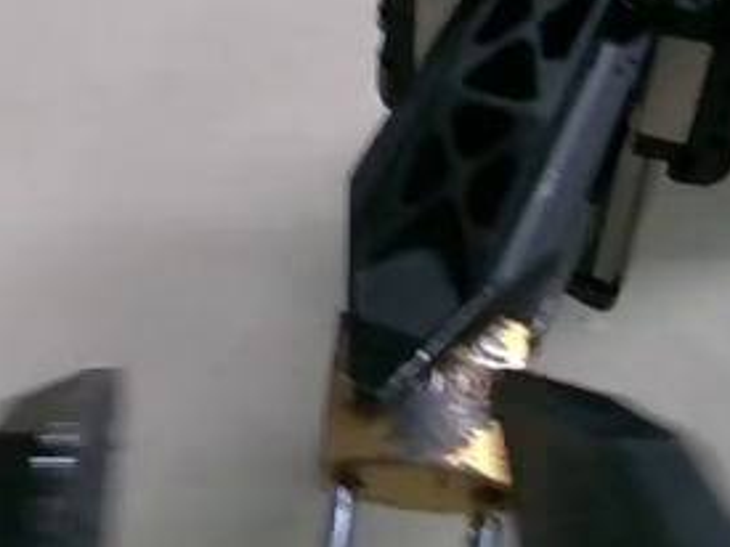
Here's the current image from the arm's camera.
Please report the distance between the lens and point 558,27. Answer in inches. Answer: 6
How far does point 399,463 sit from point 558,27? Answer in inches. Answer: 3
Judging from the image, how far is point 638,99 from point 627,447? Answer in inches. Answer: 3
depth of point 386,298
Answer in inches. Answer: 5
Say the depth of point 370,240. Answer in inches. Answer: 5
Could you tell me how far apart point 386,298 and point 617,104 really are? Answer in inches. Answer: 2
